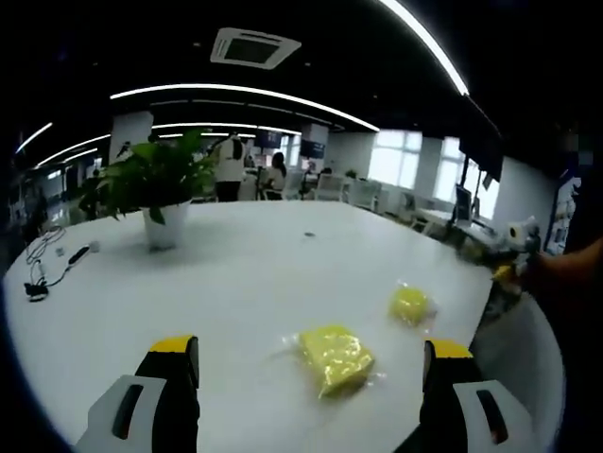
[request] Which one is closer to the lens, the spot at pixel column 361, row 212 or the table at column 245, row 274, in this image?
(a) the spot at pixel column 361, row 212
(b) the table at column 245, row 274
[reply] (b)
[request] Give the depth of the spot at pixel column 357, row 244 relative to the camera.
(a) 13.6 in
(b) 3.4 in
(c) 27.2 in
(d) 6.8 in
[reply] (c)
[request] Is the spot at pixel column 165, row 296 at a shallower depth than the spot at pixel column 410, row 284?
(a) No
(b) Yes
[reply] (b)
[request] What depth would a depth sensor at the camera report for the spot at pixel column 268, row 320?
(a) 7.9 in
(b) 11.9 in
[reply] (b)
